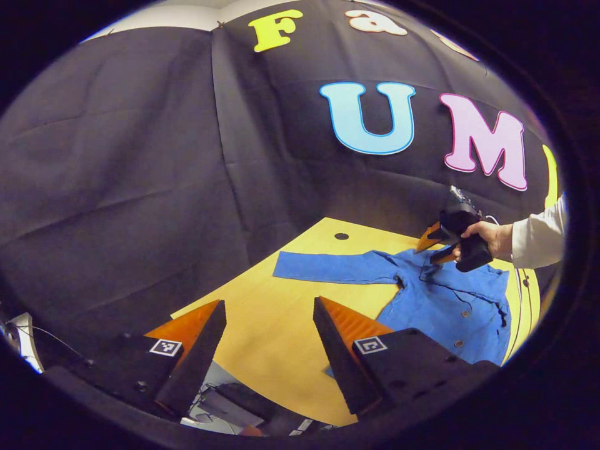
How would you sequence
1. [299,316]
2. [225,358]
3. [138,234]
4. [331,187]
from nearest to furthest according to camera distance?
[225,358] < [299,316] < [138,234] < [331,187]

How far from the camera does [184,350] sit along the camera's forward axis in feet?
0.21

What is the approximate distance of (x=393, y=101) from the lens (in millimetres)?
475

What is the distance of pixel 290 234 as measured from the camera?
1.01 m

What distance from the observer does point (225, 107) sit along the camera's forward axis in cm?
64.4

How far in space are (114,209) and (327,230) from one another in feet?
2.58

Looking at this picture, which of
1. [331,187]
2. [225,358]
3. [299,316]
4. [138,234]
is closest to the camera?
[225,358]

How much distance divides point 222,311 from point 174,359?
0.270 feet

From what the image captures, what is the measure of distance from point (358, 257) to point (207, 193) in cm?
60.0

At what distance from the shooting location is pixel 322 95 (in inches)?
22.88

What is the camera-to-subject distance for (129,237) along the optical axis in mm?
512

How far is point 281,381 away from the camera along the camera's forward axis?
0.23 meters

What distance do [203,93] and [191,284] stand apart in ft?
3.02

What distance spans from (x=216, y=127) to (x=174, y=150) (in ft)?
0.67

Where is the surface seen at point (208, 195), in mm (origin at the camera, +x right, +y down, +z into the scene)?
(-351, -131, 709)

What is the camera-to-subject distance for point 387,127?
0.54 meters

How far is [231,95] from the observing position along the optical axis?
2.094 feet

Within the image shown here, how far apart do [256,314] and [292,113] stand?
77.9 centimetres

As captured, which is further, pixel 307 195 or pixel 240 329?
pixel 307 195

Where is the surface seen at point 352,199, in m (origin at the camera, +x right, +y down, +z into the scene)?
(0.210, -0.112, 0.764)

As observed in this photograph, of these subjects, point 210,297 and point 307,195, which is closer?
point 210,297

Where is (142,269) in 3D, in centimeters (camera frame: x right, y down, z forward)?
(-58.4, 19.2, 56.0)

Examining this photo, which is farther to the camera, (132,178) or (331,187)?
(331,187)
